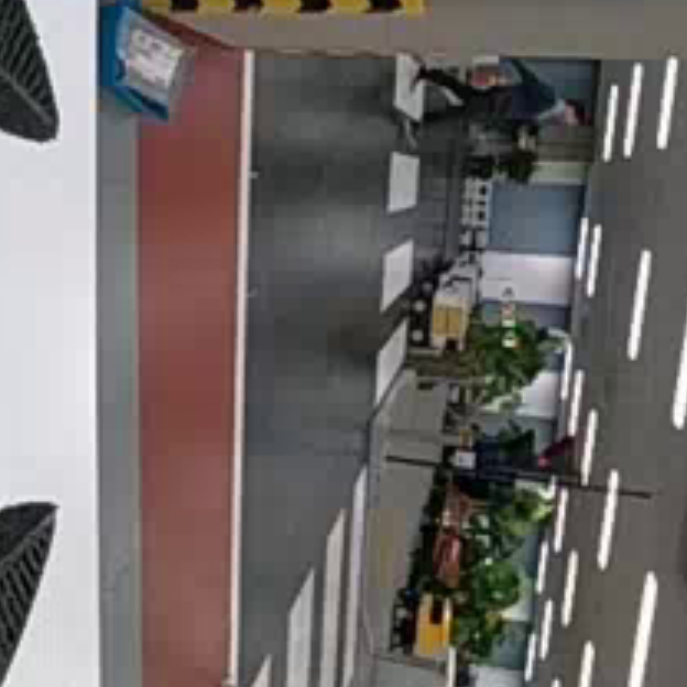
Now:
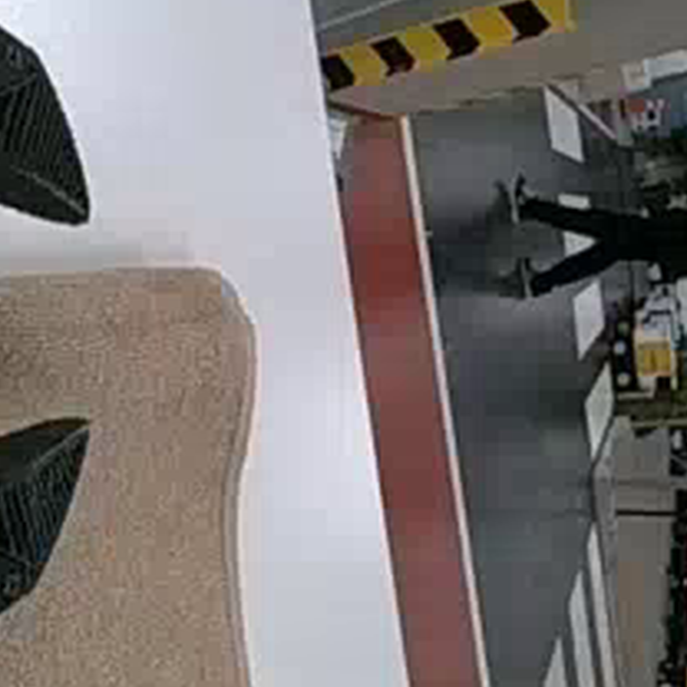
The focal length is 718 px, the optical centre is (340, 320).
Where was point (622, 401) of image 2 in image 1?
[412, 355]
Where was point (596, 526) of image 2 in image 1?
[366, 468]
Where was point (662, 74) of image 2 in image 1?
[510, 54]
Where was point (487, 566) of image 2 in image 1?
[255, 501]
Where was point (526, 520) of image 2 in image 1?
[302, 460]
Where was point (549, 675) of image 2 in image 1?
[298, 600]
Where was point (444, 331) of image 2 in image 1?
[252, 265]
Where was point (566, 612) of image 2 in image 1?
[324, 545]
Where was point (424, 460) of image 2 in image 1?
[209, 399]
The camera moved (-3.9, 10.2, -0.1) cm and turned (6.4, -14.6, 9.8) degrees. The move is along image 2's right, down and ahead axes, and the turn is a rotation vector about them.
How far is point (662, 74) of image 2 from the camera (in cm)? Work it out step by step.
Match in image 1: (510, 54)
Lens distortion: small
Without the rotation = (510, 54) rotated by (-6.4, 14.6, -9.8) degrees = (663, 81)
Shift in y = 81 - 74 = 7 px, too small to triangulate
Depth by eye: about 1327.9 cm
